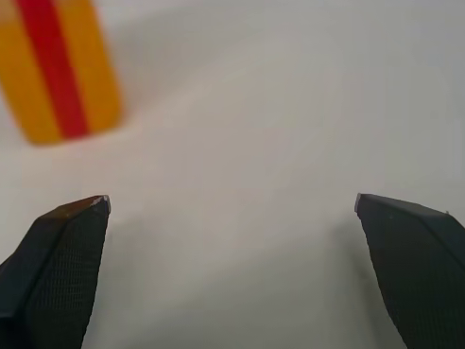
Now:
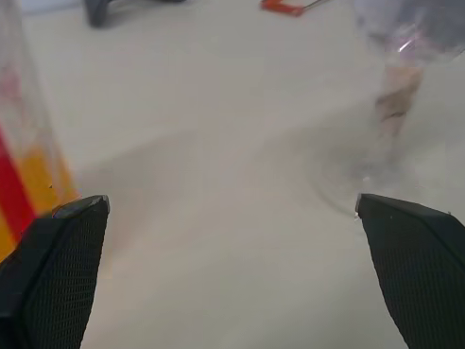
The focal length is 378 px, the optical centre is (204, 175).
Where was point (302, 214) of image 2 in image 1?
[383, 81]
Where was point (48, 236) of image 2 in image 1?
on the gripper
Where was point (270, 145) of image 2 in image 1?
[336, 14]
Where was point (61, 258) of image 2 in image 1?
on the gripper
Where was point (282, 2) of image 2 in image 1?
out of view
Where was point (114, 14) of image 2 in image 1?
out of view
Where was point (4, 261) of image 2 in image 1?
on the gripper
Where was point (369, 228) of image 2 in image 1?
on the gripper
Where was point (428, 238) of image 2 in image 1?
on the gripper
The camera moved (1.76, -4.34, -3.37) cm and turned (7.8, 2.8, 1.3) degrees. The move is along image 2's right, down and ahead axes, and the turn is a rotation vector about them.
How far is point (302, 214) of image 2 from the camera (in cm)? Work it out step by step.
Same point in image 1: (383, 81)
Lens distortion: small
Corrected for the turn = (383, 81) rotated by (-7.8, -2.8, -1.3) degrees = (355, 132)
Parallax in y = 132 - 214 = -82 px
Pixels from centre = 132 - 175 = -43 px
Depth = (focal length × move down - pixels from centre × move ahead) / parallax = (378 × (-4.34) - (-43) × (-3.37)) / (-82) = (-1640.52 - 144.91) / (-82) = -1785.43 / (-82) = 21.8 cm
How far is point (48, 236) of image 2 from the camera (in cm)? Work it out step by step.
Same point in image 1: it moves with the camera, so can't triangulate
Estimated depth ≈ 7.1 cm
